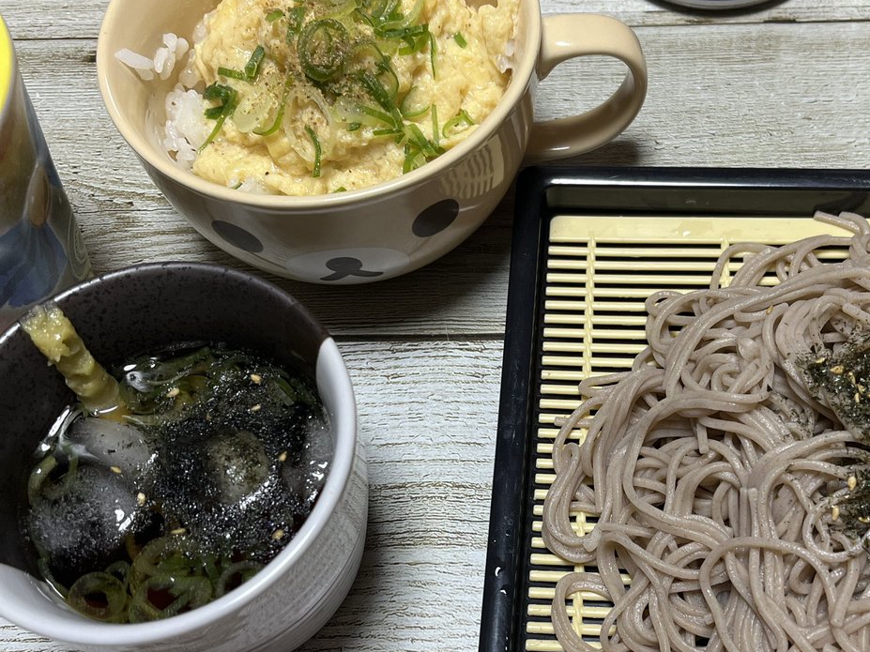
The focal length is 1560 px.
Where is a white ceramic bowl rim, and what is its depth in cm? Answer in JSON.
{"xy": [263, 579], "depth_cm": 37.0}
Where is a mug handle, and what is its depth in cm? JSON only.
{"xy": [610, 110], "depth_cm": 48.8}
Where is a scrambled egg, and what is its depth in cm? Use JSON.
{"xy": [339, 107], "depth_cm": 44.6}
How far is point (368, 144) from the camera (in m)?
0.451
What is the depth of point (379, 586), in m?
0.463
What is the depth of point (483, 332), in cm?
50.6
